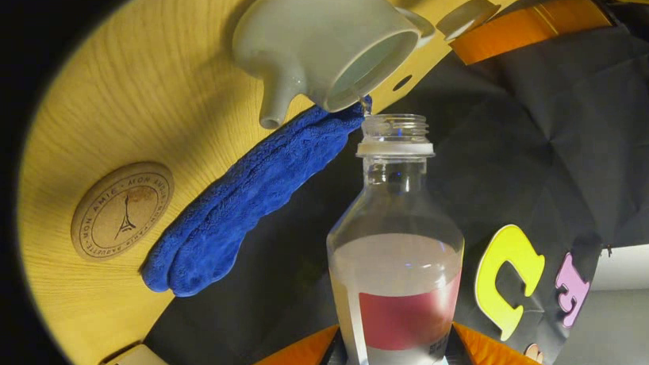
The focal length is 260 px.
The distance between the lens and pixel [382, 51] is 13.1 cm.
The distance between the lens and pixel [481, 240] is 54.3 cm.
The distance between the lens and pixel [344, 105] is 13.5 cm.
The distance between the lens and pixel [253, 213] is 31.3 cm.
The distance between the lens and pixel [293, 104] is 24.2 cm.
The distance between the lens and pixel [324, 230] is 51.0 cm.
